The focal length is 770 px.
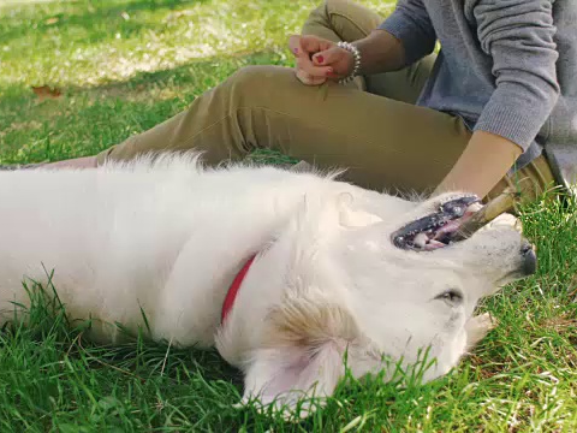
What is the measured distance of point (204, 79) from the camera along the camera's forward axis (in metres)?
5.41

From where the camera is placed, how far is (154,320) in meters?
2.18

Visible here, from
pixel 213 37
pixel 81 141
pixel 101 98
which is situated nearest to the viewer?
pixel 81 141

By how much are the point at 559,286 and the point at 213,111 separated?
1.44 metres

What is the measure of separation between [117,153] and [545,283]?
5.81ft

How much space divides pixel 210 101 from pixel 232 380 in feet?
4.17

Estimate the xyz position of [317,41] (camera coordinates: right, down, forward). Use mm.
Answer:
(115, -681, 3004)

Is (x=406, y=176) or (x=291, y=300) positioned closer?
(x=291, y=300)

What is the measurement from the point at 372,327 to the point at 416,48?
1852 mm

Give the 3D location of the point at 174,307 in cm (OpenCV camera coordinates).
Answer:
(-31, 24, 209)

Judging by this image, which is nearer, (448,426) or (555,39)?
(448,426)

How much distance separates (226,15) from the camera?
7726mm

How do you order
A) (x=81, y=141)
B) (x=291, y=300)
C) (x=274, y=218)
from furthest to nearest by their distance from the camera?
(x=81, y=141) → (x=274, y=218) → (x=291, y=300)

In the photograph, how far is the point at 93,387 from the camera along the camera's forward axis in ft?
6.80

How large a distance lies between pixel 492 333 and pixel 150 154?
128cm

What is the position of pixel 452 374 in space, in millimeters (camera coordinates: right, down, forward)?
(426, 411, 1995)

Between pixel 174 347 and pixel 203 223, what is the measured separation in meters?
0.37

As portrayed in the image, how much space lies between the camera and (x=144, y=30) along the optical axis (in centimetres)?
743

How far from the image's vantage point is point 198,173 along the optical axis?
2.49 metres

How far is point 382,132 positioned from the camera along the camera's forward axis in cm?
286

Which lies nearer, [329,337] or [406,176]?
[329,337]

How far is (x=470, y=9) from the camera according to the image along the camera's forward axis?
263 centimetres

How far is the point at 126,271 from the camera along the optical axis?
6.94 ft
